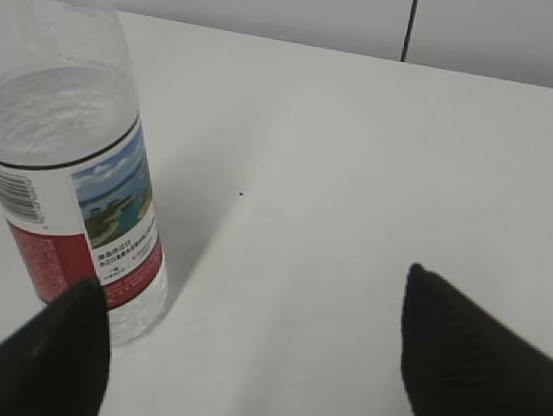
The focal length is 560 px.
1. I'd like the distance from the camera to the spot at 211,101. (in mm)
475 mm.
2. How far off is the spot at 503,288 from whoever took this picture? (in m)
0.34 m.
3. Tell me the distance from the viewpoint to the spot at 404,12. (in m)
0.52 m.
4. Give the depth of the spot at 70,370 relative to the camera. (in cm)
10 cm.
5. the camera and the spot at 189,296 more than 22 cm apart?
Yes.
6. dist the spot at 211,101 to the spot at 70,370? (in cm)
40 cm.
